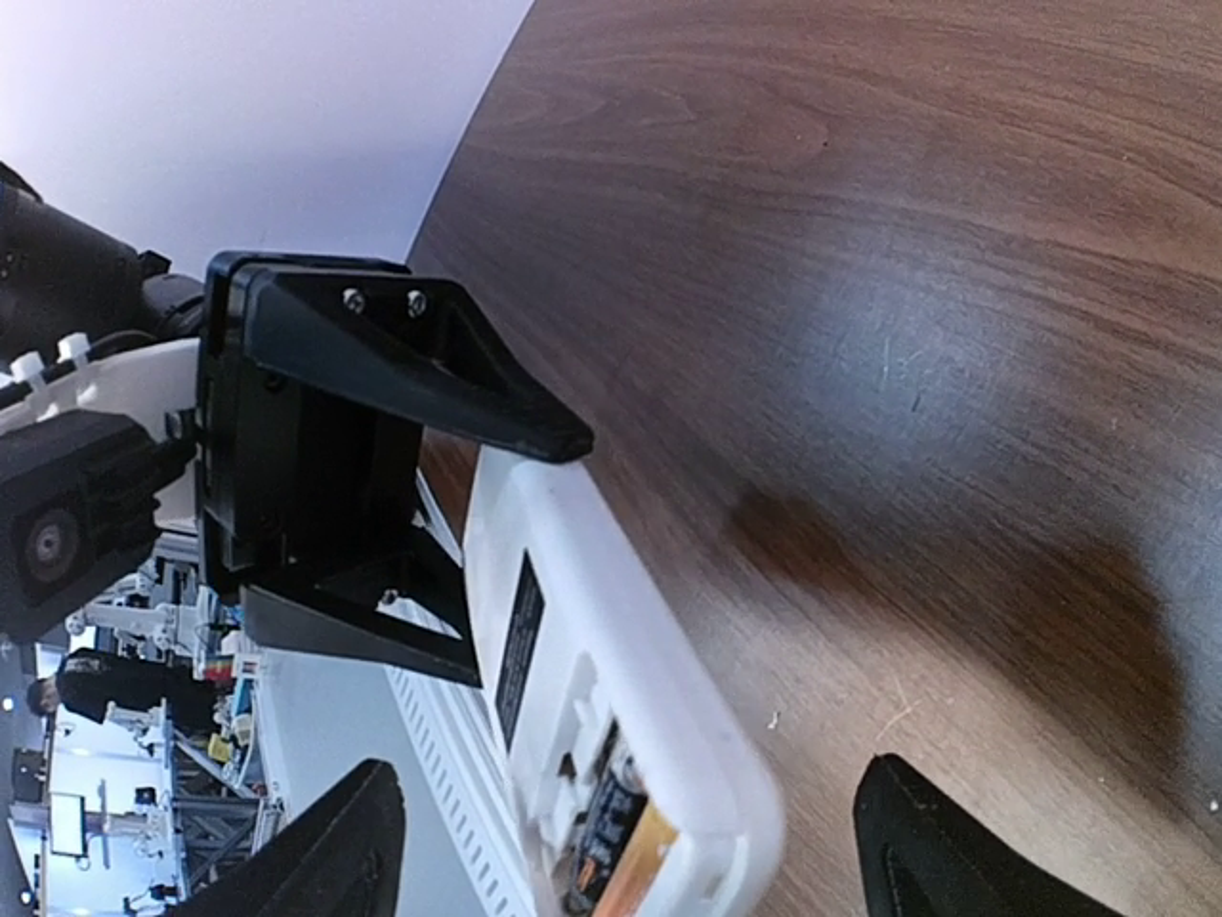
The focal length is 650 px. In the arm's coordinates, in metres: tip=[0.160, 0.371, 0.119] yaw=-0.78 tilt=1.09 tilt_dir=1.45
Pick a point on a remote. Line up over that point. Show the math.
Remote: at (608, 650)
Going straight down, the gripper lands at: (630, 801)
Offset right in the image ≈ 0.017 m (measured parallel to the ground, though from here the point appears left of the landing spot)
Offset up in the image ≈ 0.024 m
Image right, in the arm's axes = (cos(yaw), sin(yaw)) = (cos(-0.78), sin(-0.78)) = (0.711, -0.703)
Image up, in the arm's axes = (-sin(yaw), cos(yaw)) = (0.703, 0.711)
Move = offset right × image right + offset up × image up = 0.017 × (0.711, -0.703) + 0.024 × (0.703, 0.711) = (0.029, 0.005) m
New position = tip + move = (0.160, 0.371) + (0.029, 0.005) = (0.189, 0.376) m
Distance to move = √(0.029² + 0.005²) = 0.029 m
Already lined up (within 0.02 m)? 0.029 ≥ 0.02, so no
